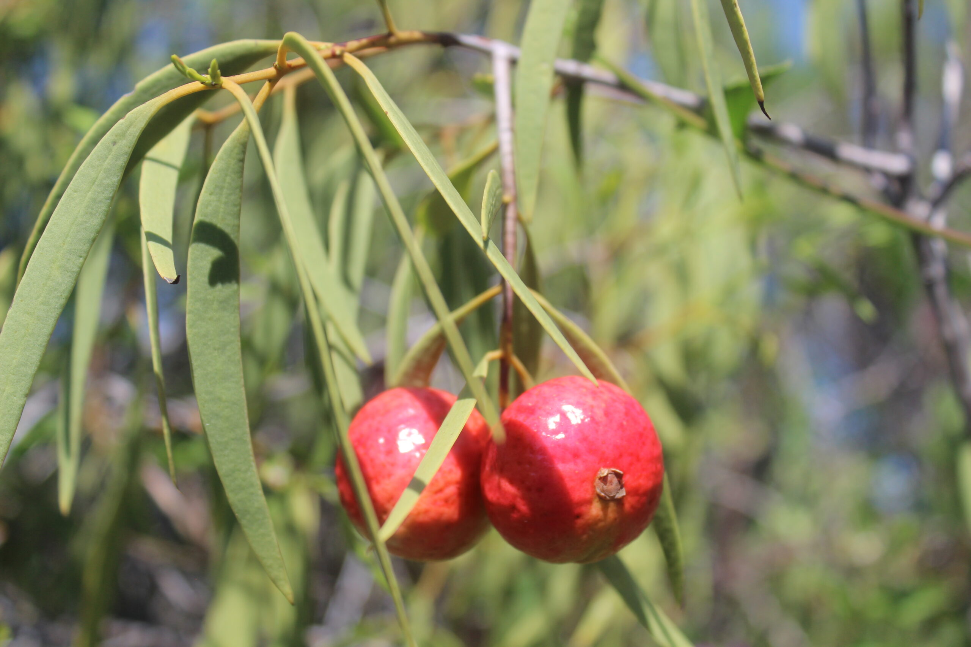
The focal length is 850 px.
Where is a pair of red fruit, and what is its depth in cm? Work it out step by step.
Location: (515, 481)
Endpoints: (337, 469), (663, 472)
Span in pixels = sqrt((663 - 337)^2 + (472 - 469)^2) = 326 px
Physical span ≈ 4.5 cm
Depth = focal length * physical span / span in pixels = 850 * 4.5 / 326 = 11.7 cm
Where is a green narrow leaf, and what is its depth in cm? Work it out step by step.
Location: (224, 351)
Endpoints: (228, 138), (290, 599)
Span in pixels = sqrt((290 - 228)^2 + (599 - 138)^2) = 465 px
Physical span ≈ 6.0 cm
Depth = focal length * physical span / span in pixels = 850 * 6.0 / 465 = 11.0 cm
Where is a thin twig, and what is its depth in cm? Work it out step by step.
Location: (507, 197)
Endpoints: (504, 46), (507, 403)
Span in pixels = sqrt((507 - 504)^2 + (403 - 46)^2) = 357 px
Physical span ≈ 5.7 cm
Depth = focal length * physical span / span in pixels = 850 * 5.7 / 357 = 13.6 cm
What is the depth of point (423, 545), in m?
0.125
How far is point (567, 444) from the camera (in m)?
0.115
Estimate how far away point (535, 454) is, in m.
0.114
